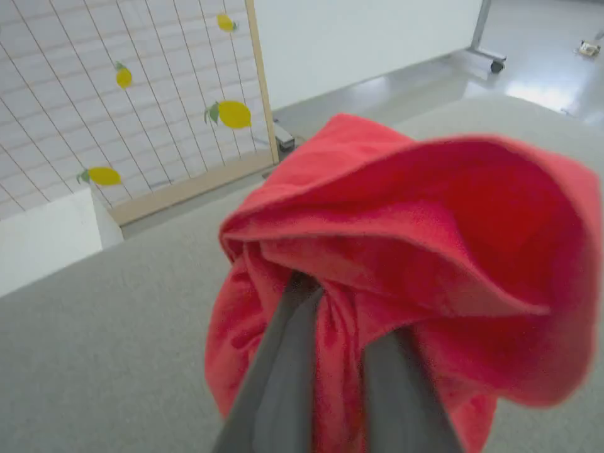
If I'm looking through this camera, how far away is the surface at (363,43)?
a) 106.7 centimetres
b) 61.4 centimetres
a

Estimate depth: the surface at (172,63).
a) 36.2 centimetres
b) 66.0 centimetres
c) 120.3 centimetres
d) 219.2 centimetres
b

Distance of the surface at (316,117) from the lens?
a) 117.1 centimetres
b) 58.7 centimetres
a

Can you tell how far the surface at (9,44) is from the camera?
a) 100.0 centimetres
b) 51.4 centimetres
b

